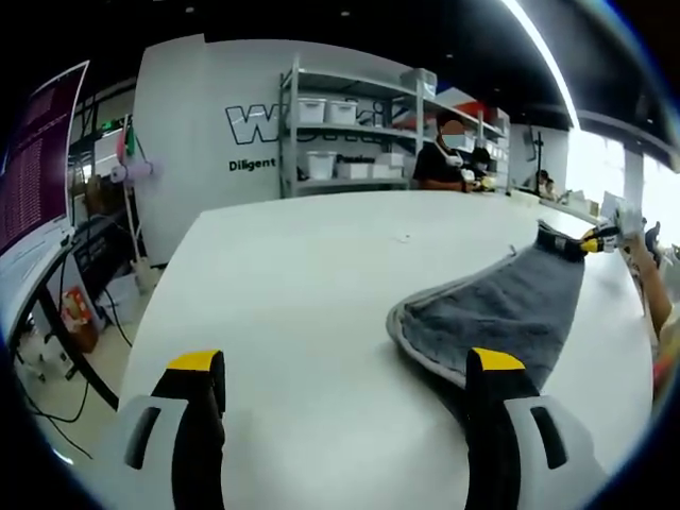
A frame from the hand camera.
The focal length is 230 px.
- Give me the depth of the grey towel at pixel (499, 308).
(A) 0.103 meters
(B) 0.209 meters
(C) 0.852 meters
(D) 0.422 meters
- B
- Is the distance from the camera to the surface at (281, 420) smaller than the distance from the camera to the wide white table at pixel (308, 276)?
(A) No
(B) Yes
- B
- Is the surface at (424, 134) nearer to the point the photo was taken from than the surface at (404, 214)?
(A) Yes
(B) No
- B
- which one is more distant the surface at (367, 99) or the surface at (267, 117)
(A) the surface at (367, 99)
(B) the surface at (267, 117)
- A
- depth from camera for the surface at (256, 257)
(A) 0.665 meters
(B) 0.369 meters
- B
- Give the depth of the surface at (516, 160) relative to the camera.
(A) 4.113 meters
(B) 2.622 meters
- A
